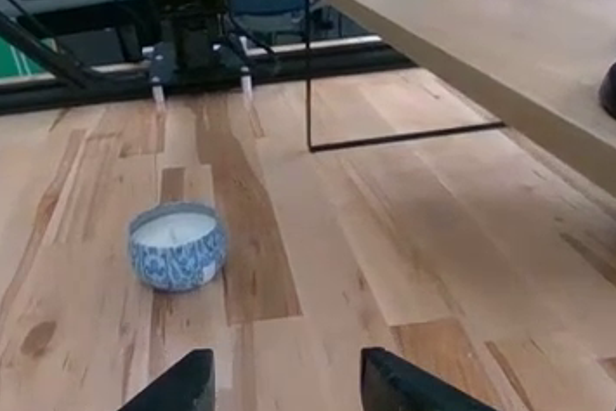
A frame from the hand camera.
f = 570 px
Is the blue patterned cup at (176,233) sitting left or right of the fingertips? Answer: From what I can see, left.
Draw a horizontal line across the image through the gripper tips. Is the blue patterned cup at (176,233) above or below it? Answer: In the image, the blue patterned cup at (176,233) is above the gripper tips.
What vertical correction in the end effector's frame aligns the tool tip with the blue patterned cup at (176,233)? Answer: You'd move 4.6 cm down.
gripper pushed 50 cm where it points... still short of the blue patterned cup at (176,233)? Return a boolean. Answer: False
